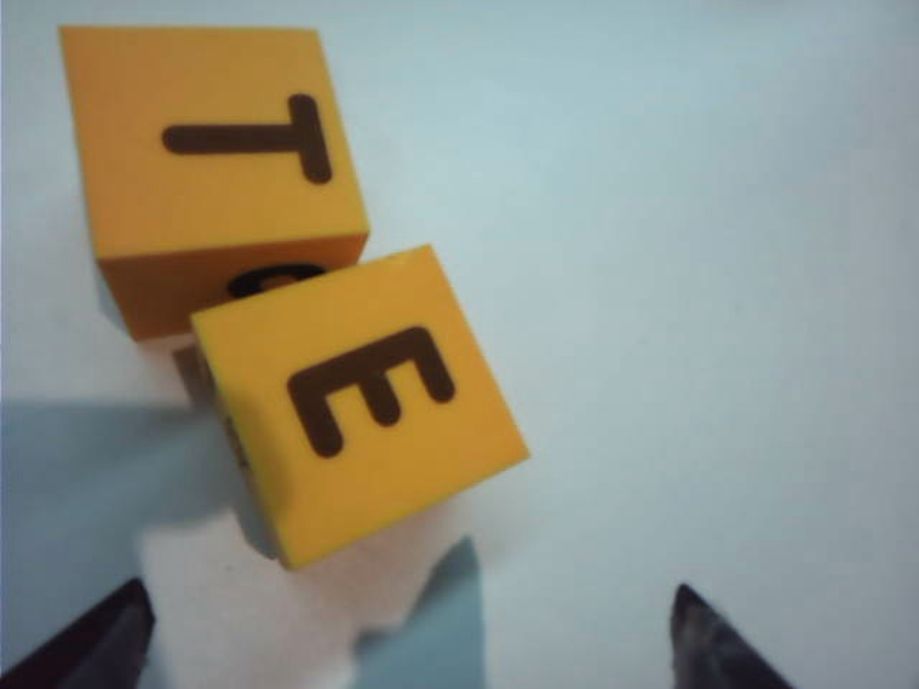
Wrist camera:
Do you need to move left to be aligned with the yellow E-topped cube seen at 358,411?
yes

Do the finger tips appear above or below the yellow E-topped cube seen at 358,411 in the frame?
below

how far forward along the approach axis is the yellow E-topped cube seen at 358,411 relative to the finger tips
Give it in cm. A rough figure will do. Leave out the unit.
4

